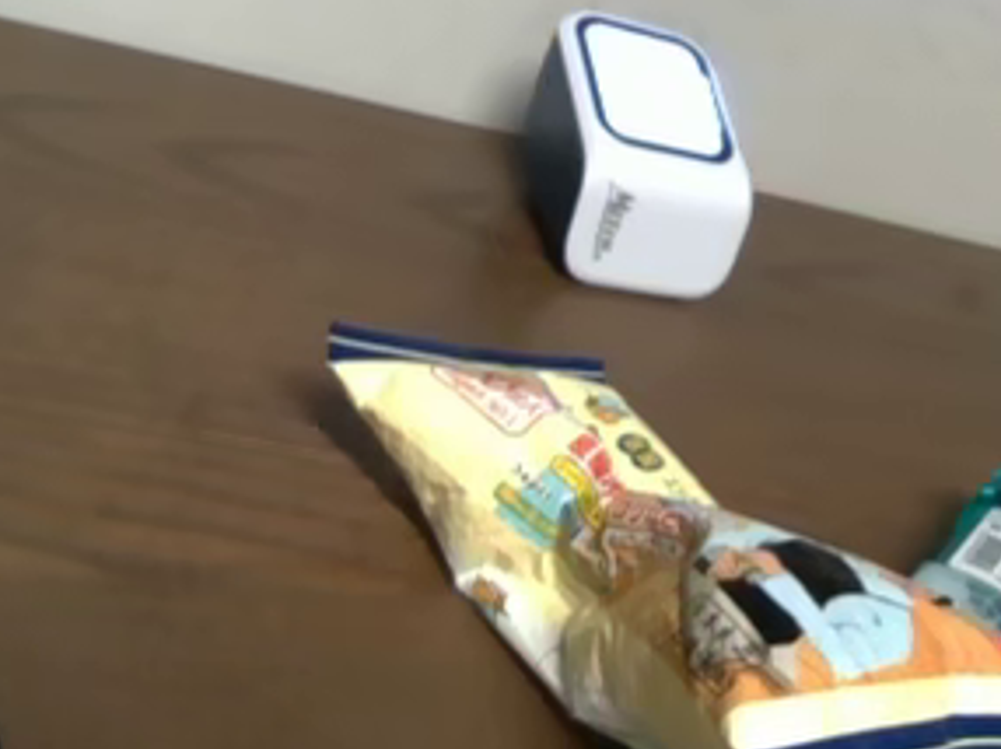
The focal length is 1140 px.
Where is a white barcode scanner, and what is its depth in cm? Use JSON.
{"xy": [638, 187], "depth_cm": 49.0}
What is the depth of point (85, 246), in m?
0.407
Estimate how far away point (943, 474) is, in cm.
49.6
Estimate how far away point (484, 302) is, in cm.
47.5
